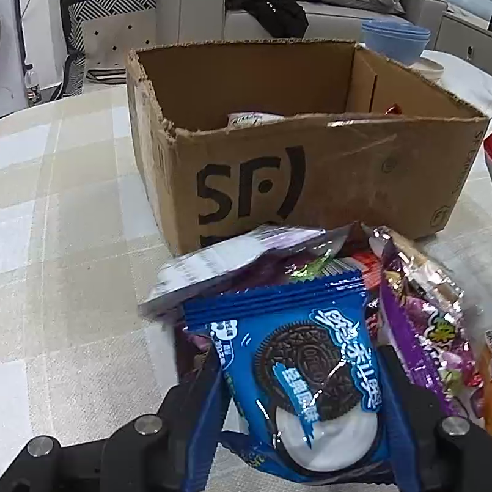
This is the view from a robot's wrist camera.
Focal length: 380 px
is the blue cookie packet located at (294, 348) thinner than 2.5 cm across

nope

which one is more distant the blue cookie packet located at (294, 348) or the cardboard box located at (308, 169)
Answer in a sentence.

Between the blue cookie packet located at (294, 348) and the cardboard box located at (308, 169), the object deeper in the scene is the cardboard box.

